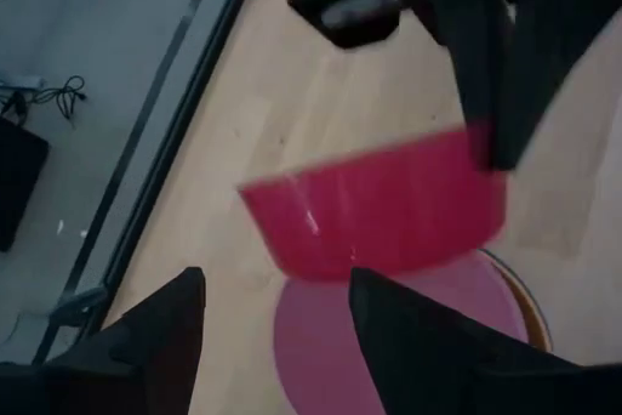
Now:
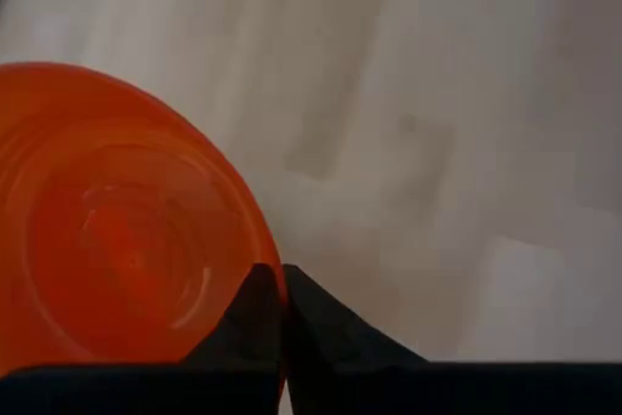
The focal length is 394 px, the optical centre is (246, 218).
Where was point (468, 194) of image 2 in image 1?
out of view
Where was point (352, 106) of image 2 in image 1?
[601, 180]
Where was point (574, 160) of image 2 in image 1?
out of view
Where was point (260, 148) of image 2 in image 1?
hidden
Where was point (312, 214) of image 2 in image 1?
[564, 287]
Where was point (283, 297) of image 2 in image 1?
on the gripper
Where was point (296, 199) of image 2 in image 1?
[543, 271]
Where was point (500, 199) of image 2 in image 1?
out of view
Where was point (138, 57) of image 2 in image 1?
[350, 134]
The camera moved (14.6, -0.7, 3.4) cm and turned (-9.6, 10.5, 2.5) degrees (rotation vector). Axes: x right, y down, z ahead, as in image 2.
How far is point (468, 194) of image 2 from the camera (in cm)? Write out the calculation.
Match in image 1: out of view, so can't triangulate
Depth ≈ 30.2 cm
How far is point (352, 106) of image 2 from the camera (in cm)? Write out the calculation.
Match in image 1: (601, 180)
Lens distortion: small
Without the rotation = (601, 180) rotated by (9.6, -10.5, -2.5) degrees = (493, 108)
Parallax in x = 493 − 352 = 141 px
Pixels from centre = 493 − 246 = 247 px
Depth = (focal length × move right − pixels from centre × move ahead) / parallax = (394 × 14.6 − 247 × 3.4) / 141 = (5752.4 − 839.8) / 141 = 4912.6 / 141 = 34.8 cm
